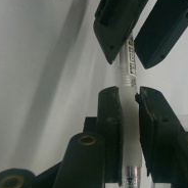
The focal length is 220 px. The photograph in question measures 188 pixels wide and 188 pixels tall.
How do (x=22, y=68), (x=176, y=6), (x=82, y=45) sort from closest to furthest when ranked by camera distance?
(x=176, y=6) < (x=22, y=68) < (x=82, y=45)

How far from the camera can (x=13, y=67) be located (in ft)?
0.42

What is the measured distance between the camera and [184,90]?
0.25 meters

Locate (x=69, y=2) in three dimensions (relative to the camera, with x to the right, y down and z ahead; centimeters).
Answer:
(-1.7, -6.6, 16.1)

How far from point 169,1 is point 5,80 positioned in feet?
0.32

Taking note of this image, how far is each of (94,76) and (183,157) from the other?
11.1cm

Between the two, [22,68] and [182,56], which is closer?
[22,68]

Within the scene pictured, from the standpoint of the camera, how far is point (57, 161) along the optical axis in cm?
13.6

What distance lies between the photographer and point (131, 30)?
0.11m

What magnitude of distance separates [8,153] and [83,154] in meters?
0.07

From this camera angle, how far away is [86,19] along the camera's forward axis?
16.8cm

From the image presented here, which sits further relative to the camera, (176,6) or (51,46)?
(51,46)

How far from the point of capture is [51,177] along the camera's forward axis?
0.07 metres

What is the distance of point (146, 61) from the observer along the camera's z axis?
12.8cm

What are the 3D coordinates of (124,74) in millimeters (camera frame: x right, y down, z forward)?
(13, -9, 96)

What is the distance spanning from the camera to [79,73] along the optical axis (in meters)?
0.16

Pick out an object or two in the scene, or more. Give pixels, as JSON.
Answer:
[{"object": "clear pen", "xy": [128, 67]}]

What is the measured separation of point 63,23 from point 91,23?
2.5cm
